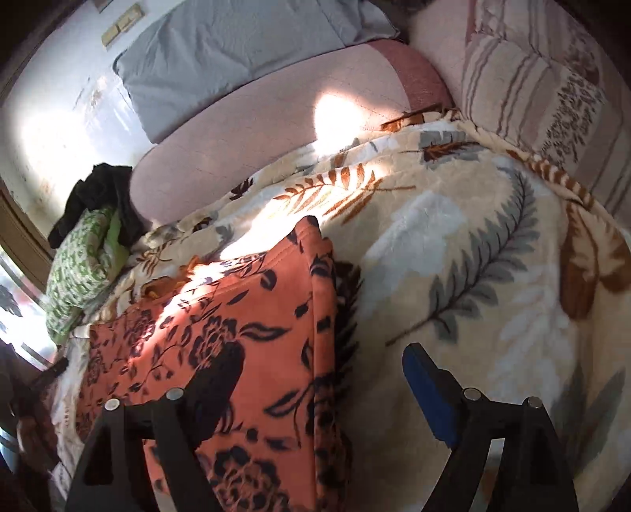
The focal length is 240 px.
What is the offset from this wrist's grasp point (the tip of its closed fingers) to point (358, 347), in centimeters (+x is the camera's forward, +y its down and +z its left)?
(4.5, 1.6, -2.7)

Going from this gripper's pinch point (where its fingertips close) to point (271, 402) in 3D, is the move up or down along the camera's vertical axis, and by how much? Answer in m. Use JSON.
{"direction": "down", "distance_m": 0.046}

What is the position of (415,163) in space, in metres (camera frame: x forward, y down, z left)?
(0.272, -0.148, -0.123)

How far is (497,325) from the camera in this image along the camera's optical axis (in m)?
0.137

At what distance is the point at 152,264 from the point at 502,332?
1.800ft

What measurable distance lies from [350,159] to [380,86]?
0.518 feet

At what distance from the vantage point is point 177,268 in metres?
0.351

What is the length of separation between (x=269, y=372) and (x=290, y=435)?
0.048m

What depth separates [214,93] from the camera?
376 mm

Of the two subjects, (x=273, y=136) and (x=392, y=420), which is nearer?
(x=392, y=420)

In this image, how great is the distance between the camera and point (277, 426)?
5.12 inches

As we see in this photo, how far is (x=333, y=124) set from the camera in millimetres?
343

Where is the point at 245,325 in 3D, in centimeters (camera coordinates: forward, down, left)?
(19.3, 4.1, 6.3)

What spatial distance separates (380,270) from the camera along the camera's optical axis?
0.665 feet

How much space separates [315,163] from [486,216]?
0.887ft

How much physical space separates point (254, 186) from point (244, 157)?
61 mm

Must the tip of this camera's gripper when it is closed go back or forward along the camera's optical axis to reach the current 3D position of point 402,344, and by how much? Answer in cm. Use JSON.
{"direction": "forward", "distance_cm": 3.2}

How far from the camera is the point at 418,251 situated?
0.199 m

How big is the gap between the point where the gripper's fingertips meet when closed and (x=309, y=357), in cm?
2.3

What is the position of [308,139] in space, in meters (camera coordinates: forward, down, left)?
(0.359, -0.231, 0.021)

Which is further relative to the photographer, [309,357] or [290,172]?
[290,172]

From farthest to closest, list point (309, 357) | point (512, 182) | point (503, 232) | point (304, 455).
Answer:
point (512, 182), point (503, 232), point (309, 357), point (304, 455)

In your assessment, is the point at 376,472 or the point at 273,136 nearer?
the point at 376,472

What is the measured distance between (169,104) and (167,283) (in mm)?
433

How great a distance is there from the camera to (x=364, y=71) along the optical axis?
0.298m

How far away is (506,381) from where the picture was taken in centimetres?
11.2

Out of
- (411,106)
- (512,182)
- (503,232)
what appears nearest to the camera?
(503,232)
